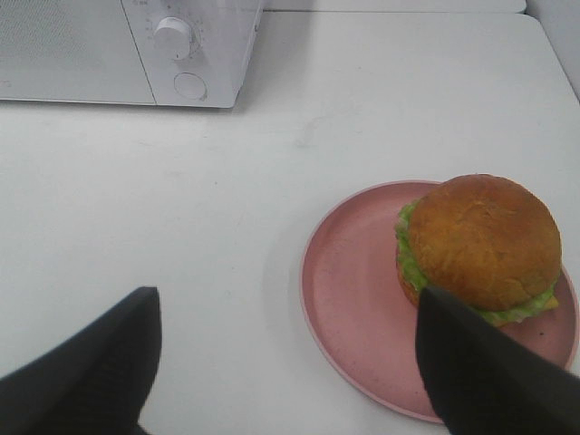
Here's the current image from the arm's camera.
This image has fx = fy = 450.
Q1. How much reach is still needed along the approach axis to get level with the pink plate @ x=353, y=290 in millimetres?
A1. 226

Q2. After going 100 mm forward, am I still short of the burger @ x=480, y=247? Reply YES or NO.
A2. YES

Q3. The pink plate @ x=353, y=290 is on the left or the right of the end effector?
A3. right

